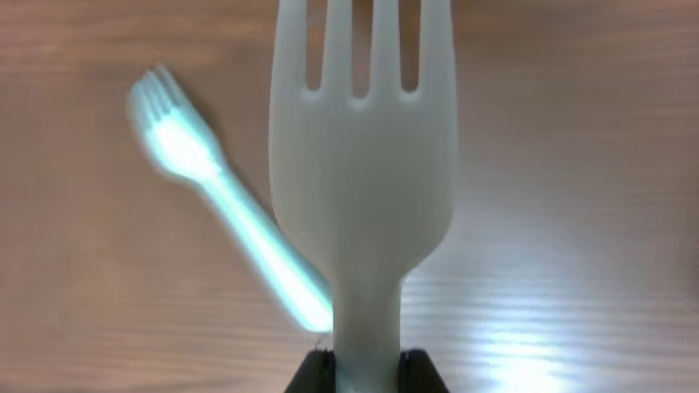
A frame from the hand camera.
Is point (145,66) in excess of 9 cm from the lens?
=> Yes
Is point (538,33) in excess of 10 cm from the lens?
=> Yes
Is point (484,114) in excess of 10 cm from the lens?
=> Yes
Is point (2,63) in excess of 10 cm from the lens?
=> Yes
Is point (255,255) in excess of 10 cm from the lens?
=> Yes
Is point (9,386) in excess of 20 cm from the lens?
=> Yes
